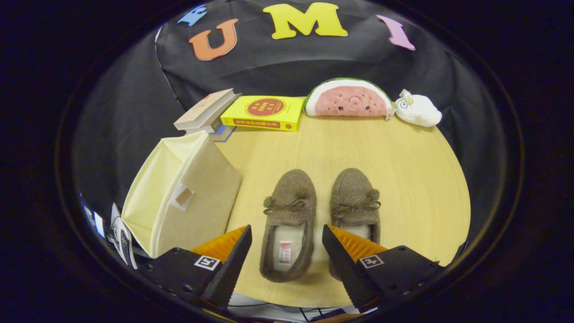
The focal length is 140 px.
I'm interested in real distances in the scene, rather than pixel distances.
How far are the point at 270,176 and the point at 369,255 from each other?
286 millimetres

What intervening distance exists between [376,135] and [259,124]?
0.367 meters

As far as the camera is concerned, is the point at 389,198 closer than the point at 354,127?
Yes

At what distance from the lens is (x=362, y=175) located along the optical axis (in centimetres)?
23.0

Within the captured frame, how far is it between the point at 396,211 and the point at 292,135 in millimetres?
360

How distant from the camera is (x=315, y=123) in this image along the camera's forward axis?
1.493 ft

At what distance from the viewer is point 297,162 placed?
1.158 feet

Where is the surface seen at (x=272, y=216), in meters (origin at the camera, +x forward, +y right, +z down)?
(0.180, -0.024, 0.079)

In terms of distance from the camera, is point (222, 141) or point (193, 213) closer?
point (193, 213)

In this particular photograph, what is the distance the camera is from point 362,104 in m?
0.379

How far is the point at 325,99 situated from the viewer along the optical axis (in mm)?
399

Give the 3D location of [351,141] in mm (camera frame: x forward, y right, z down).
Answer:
(375, 169, -71)

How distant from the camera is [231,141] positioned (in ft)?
1.480

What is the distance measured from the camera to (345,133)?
0.405 metres

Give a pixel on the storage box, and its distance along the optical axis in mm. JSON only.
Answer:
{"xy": [188, 193], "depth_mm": 165}

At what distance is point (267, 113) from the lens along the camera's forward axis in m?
0.434

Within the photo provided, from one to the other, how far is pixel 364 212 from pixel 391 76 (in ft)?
2.641

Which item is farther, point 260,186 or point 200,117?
point 200,117
